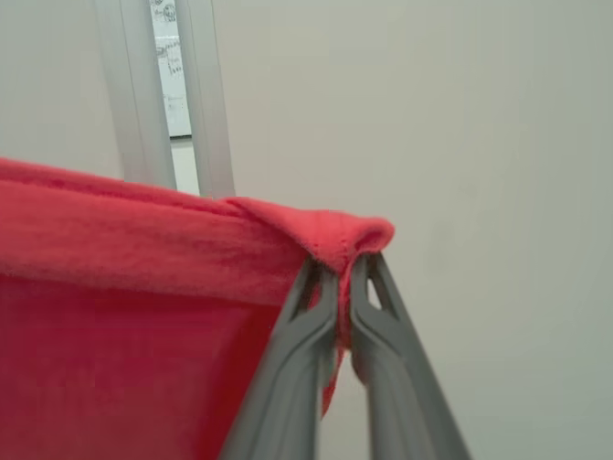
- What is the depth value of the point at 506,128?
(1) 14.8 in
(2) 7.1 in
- 1
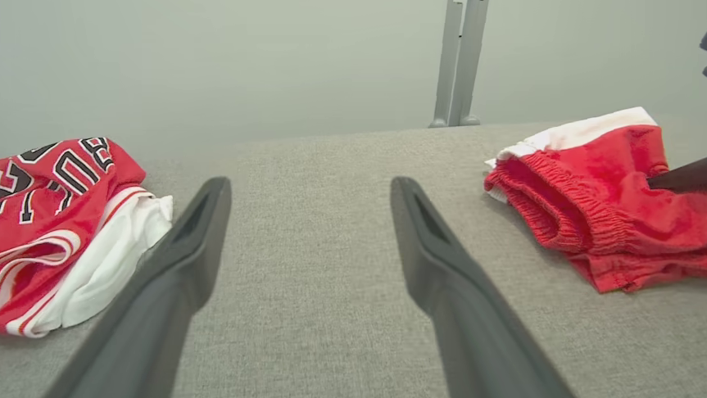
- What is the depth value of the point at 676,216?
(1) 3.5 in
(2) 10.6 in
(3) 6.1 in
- 2
